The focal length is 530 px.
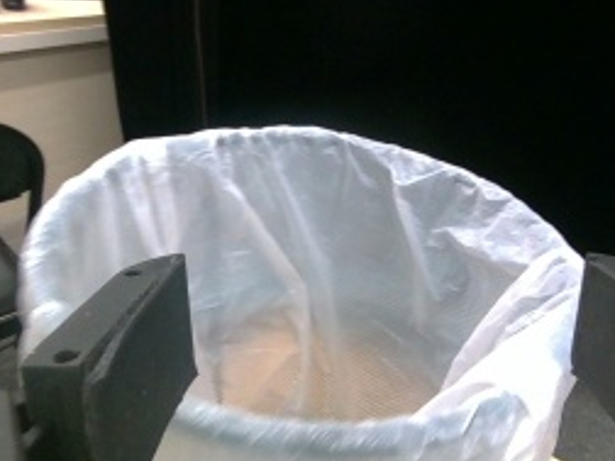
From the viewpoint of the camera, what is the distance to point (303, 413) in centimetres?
39.5

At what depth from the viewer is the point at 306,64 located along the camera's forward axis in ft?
4.22

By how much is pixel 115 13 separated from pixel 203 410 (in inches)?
48.02

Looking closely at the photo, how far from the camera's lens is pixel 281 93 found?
135.7 cm

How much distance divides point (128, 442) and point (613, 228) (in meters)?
1.13

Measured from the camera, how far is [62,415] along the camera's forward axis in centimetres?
6.6

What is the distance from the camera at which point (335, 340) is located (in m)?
0.38

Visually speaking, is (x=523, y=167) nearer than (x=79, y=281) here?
No

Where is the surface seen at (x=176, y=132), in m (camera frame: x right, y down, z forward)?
(-0.341, -0.256, 1.421)

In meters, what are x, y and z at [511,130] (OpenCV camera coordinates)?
(0.415, -0.203, 1.065)

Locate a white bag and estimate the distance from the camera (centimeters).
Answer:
(328,264), 36.2 centimeters

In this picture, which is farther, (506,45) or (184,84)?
(184,84)

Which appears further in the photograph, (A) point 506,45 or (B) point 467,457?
(A) point 506,45

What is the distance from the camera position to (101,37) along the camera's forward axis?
1.51m

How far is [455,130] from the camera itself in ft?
3.72

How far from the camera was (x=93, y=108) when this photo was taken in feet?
5.24

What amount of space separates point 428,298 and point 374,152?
98mm

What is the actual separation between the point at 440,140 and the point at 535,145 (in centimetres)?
20.2
